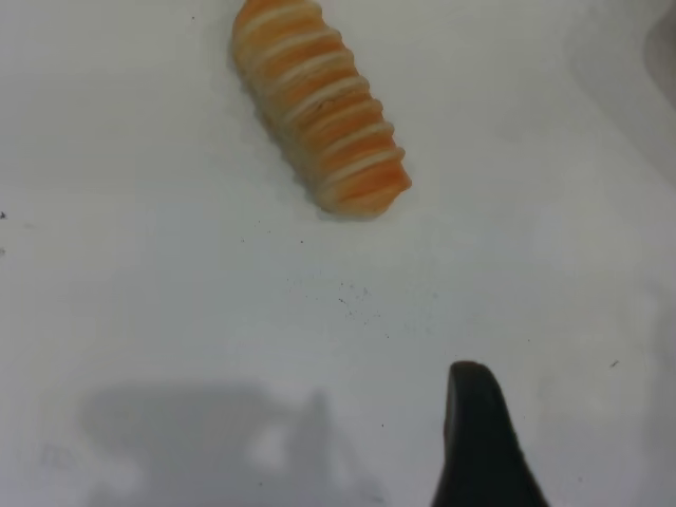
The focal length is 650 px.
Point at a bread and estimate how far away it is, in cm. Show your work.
Position in the image: (294, 62)
Endpoints: (271, 131), (363, 78)
Size in pixels = sqrt((363 - 271)**2 + (131 - 78)**2) = 106 px
Real size ~ 5.6 cm
Distance = focal length * real size / size in pixels = 650 * 5.6 / 106 = 34.3 cm
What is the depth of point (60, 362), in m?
0.31
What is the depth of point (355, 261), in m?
0.35
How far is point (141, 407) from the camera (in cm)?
30.8
